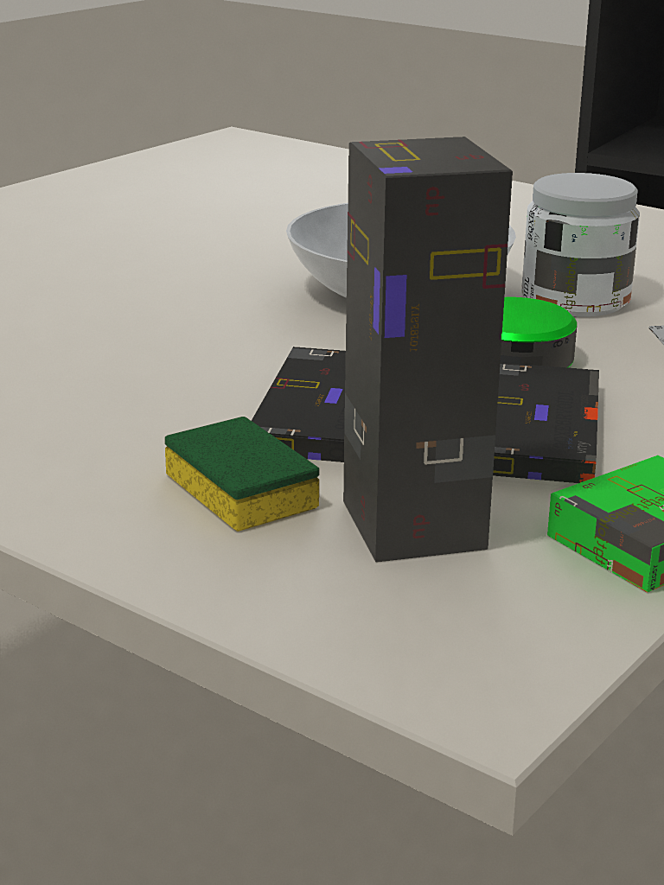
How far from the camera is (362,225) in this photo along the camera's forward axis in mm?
733

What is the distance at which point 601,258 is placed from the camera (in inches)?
43.33

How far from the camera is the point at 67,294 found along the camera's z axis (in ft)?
3.81

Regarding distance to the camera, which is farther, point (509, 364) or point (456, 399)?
point (509, 364)

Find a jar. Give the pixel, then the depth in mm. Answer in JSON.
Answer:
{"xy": [581, 243], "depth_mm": 1095}

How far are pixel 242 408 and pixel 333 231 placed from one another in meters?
0.31

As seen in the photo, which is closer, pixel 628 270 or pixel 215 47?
pixel 628 270

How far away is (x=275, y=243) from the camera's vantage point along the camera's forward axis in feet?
4.24

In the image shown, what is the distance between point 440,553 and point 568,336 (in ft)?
0.93

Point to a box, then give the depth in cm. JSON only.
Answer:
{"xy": [616, 521], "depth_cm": 76.0}

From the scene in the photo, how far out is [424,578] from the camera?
2.488ft

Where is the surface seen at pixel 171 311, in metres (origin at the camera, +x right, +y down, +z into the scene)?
(-0.127, -0.104, 1.127)

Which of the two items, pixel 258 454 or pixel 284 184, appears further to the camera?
pixel 284 184

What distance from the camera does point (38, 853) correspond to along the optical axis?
56.80 inches

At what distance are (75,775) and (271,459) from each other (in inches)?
33.28

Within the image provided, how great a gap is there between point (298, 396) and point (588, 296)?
0.964ft

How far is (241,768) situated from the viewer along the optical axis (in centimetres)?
156.8

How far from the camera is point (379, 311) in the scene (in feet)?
2.35

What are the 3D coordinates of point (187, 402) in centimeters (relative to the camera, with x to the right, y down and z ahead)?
(-9.8, -2.7, 96.6)
